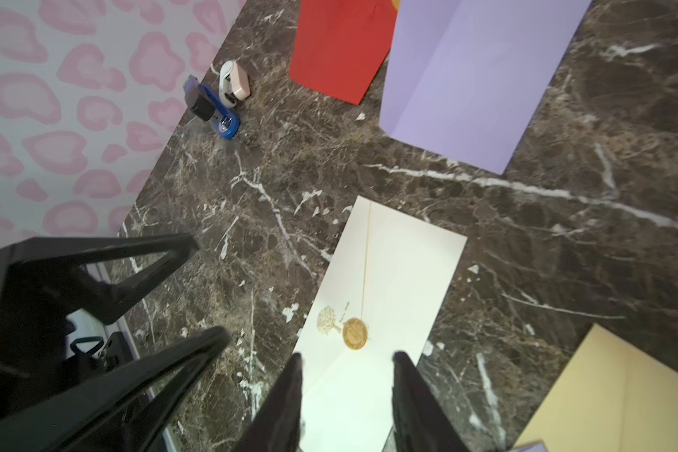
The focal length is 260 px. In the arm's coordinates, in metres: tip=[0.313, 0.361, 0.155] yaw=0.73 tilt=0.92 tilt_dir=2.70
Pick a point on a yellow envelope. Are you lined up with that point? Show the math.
Yellow envelope: pixel (620, 403)
Where the gripper would land, going straight down: (426, 343)
Offset right in the image ≈ 0.110 m
Offset up in the image ≈ -0.027 m
Image right, in the arm's axes = (cos(yaw), sin(yaw)) = (cos(0.73), sin(0.73)) = (0.745, 0.667)
Image up, in the arm's axes = (-sin(yaw), cos(yaw)) = (-0.667, 0.745)
Move = offset right × image right + offset up × image up = 0.110 × (0.745, 0.667) + (-0.027) × (-0.667, 0.745) = (0.100, 0.053) m
Target = tip + move = (0.313, 0.361) + (0.100, 0.053) = (0.413, 0.414) m
Distance to move = √(0.100² + 0.053²) = 0.113 m
Lined up (within 0.02 m)? 0.113 ≥ 0.02, so no
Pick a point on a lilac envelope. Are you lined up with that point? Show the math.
Lilac envelope: pixel (480, 35)
Where the gripper would land, going straight down: (426, 343)
Offset right in the image ≈ 0.079 m
Offset up in the image ≈ 0.258 m
Image right, in the arm's axes = (cos(yaw), sin(yaw)) = (cos(0.73), sin(0.73)) = (0.745, 0.667)
Image up, in the arm's axes = (-sin(yaw), cos(yaw)) = (-0.667, 0.745)
Move = offset right × image right + offset up × image up = 0.079 × (0.745, 0.667) + 0.258 × (-0.667, 0.745) = (-0.113, 0.245) m
Target = tip + move = (0.313, 0.361) + (-0.113, 0.245) = (0.200, 0.606) m
Distance to move = √((-0.113)² + 0.245²) = 0.270 m
Lined up (within 0.02 m)? 0.270 ≥ 0.02, so no
